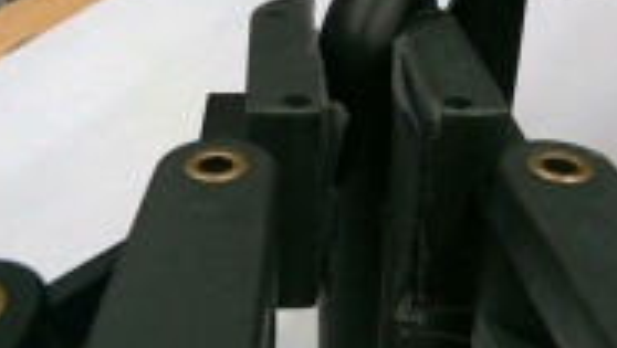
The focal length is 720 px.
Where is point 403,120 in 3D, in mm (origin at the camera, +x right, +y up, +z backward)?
(12, 7, -93)

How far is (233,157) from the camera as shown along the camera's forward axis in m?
0.08

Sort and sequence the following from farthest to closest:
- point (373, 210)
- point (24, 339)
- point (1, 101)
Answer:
point (1, 101)
point (373, 210)
point (24, 339)

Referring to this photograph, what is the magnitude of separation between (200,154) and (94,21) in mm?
438

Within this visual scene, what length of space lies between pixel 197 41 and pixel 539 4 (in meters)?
0.22

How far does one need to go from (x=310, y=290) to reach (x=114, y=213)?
10.50 inches

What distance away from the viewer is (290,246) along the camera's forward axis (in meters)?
0.09

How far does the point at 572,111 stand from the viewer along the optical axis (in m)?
0.37

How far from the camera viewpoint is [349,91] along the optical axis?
3.94 inches

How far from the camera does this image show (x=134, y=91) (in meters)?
0.42

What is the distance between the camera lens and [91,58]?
1.470 ft

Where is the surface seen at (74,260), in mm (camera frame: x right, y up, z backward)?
(-103, -37, -322)

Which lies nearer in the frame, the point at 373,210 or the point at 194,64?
the point at 373,210

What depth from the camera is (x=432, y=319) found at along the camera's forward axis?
0.10 meters

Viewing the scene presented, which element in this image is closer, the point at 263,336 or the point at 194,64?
the point at 263,336

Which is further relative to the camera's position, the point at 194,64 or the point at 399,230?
the point at 194,64

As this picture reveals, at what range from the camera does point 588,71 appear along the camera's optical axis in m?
0.40

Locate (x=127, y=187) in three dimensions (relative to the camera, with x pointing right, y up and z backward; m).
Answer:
(-0.089, -0.006, -0.356)

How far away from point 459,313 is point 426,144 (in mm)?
23

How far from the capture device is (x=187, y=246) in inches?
2.58

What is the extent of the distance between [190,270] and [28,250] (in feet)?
0.95

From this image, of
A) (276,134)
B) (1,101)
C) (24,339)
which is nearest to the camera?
(24,339)

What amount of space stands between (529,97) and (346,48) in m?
0.31
